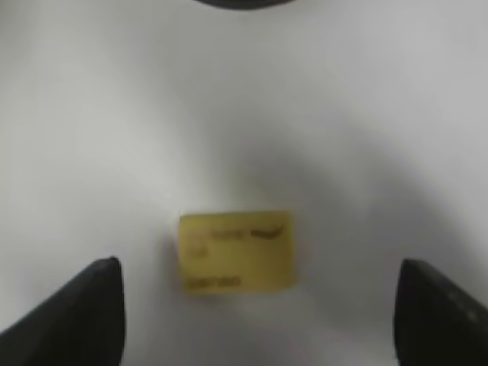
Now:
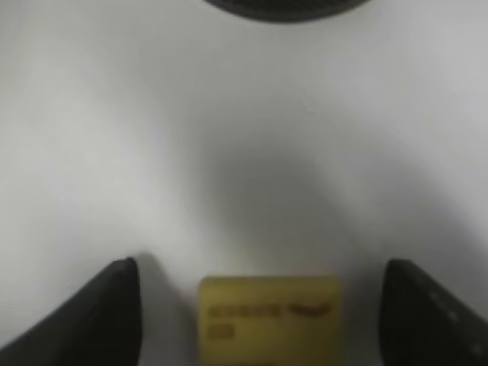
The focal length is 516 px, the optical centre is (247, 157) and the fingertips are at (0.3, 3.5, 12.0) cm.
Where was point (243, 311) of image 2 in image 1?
[213, 236]
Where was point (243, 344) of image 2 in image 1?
[214, 261]
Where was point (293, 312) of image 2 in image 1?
[253, 236]
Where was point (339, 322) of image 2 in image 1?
[291, 243]
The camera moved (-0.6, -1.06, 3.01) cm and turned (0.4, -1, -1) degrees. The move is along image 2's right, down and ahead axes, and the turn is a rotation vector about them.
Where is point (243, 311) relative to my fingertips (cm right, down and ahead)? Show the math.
Same point in image 1: (213, 236)
Lens distortion: small
Corrected for the turn = (213, 236) rotated by (-0.4, 1, 1) degrees = (221, 239)
Parallax in y = 239 - 311 = -72 px
Pixels from centre = 239 - 157 = 82 px
Depth = (focal length · move down - pixels from centre · move ahead) / parallax = (516 · (-1.06) - 82 · 3.01) / (-72) = (-546.96 - 246.82) / (-72) = -793.78 / (-72) = 11.0 cm
Right of the camera = (x - centre x) · depth / focal length = (243 - 247) · 11.0 / 516 = -0.1 cm
Down from the camera = (y - centre y) · depth / focal length = (311 - 157) · 11.0 / 516 = 3.3 cm
From the fingertips = (right, down, depth) - fingertips = (-0.1, 3.3, 11.0) - (0.3, 3.5, 12.0) = (-0.4, -0.2, -1.0) cm
Would closing now pinch that exact spot? yes
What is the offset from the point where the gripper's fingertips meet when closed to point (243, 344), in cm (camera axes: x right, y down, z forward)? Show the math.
Same point in image 1: (214, 261)
Lens distortion: small
Corrected for the turn = (214, 261) rotated by (-0.4, 1, 1) degrees = (221, 264)
Parallax in y = 264 - 344 = -80 px
Pixels from centre = 264 - 157 = 107 px
Depth = (focal length · move down - pixels from centre · move ahead) / parallax = (516 · (-1.06) - 107 · 3.01) / (-80) = (-546.96 - 322.07) / (-80) = -869.03 / (-80) = 10.9 cm
Right of the camera = (x - centre x) · depth / focal length = (243 - 247) · 10.9 / 516 = -0.1 cm
Down from the camera = (y - centre y) · depth / focal length = (344 - 157) · 10.9 / 516 = 4.0 cm
From the fingertips = (right, down, depth) - fingertips = (-0.1, 4.0, 10.9) - (0.3, 3.5, 12.0) = (-0.4, 0.5, -1.1) cm
Would closing now pinch that exact spot? yes
